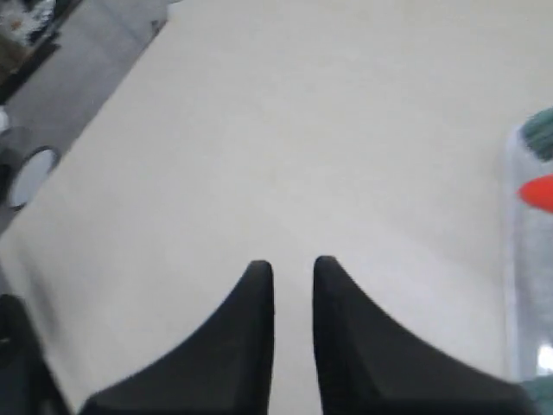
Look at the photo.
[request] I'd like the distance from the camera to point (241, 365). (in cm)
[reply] 6.5cm.
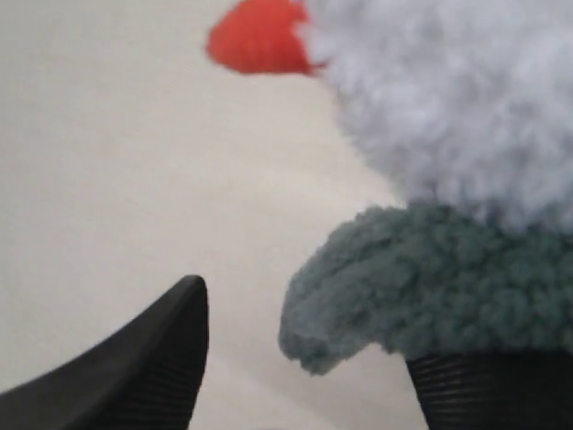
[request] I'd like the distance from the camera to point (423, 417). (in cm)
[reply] 22.3cm.
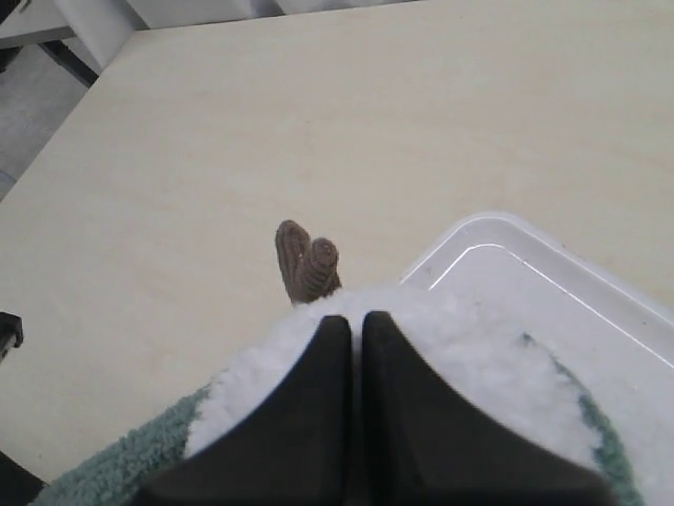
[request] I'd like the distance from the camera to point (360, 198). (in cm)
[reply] 39.4cm.
